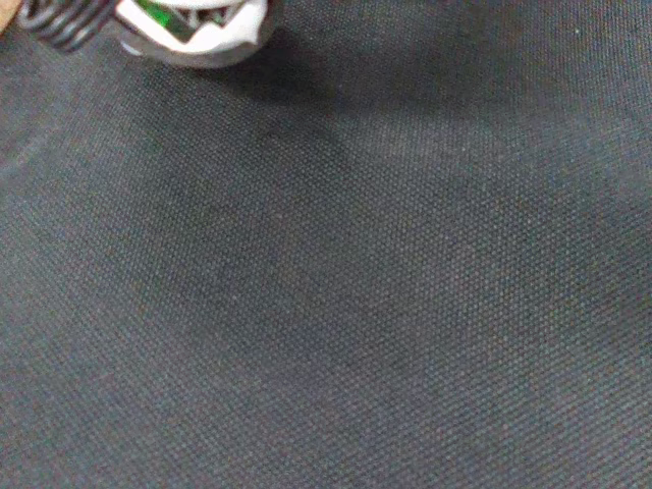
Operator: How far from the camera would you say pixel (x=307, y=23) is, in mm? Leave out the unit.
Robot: 124
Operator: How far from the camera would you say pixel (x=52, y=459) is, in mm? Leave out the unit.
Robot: 86
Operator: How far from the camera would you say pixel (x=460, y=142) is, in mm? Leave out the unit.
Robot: 109
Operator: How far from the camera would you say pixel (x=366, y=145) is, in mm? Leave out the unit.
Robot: 109
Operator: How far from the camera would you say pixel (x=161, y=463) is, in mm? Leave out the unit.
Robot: 85
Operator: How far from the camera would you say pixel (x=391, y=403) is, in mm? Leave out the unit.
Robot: 88
